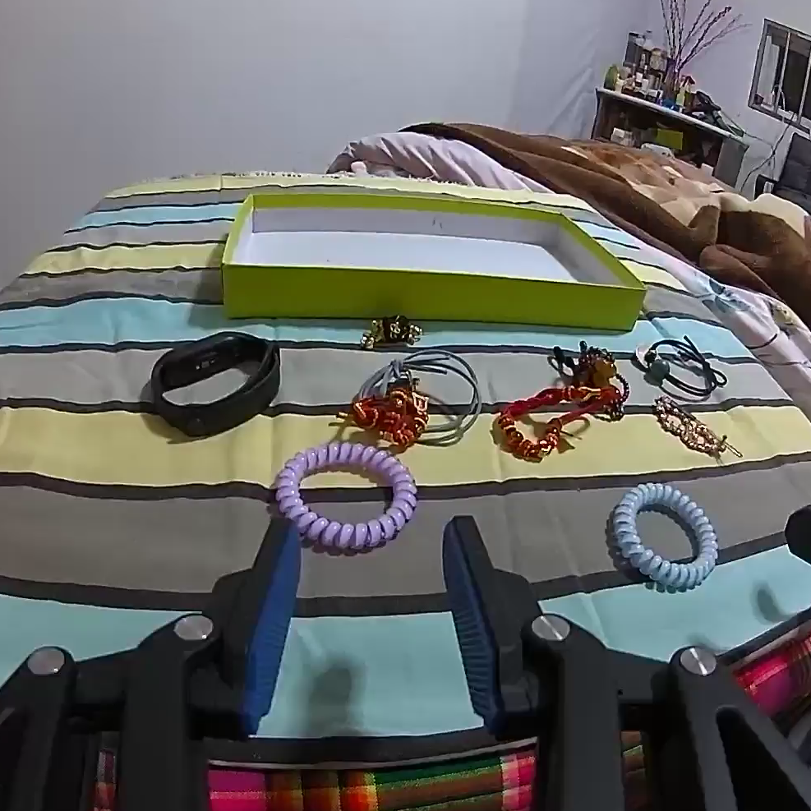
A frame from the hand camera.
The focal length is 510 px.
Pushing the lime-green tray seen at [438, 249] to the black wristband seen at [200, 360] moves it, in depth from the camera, closer
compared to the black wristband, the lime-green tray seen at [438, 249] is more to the right in this shot.
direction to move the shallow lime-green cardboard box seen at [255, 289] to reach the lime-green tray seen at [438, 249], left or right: right
